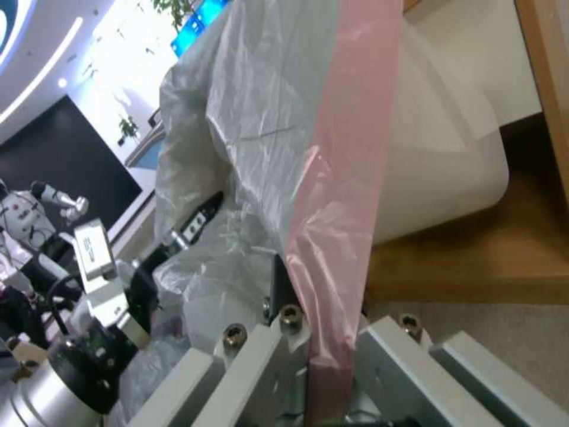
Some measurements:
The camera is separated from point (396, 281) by 621 mm.
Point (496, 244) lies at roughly 508 mm from the camera.
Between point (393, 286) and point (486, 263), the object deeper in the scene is point (393, 286).
